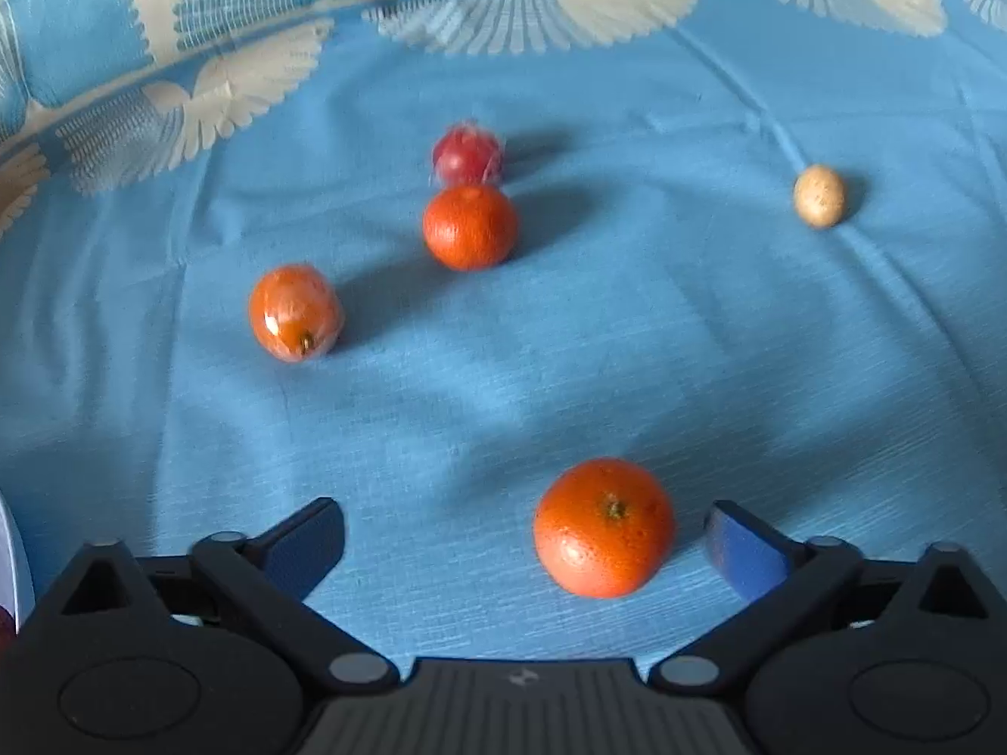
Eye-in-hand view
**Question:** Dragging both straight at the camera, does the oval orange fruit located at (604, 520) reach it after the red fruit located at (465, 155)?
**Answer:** No.

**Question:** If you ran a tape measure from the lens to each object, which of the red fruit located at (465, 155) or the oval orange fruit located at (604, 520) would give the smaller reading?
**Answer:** The oval orange fruit.

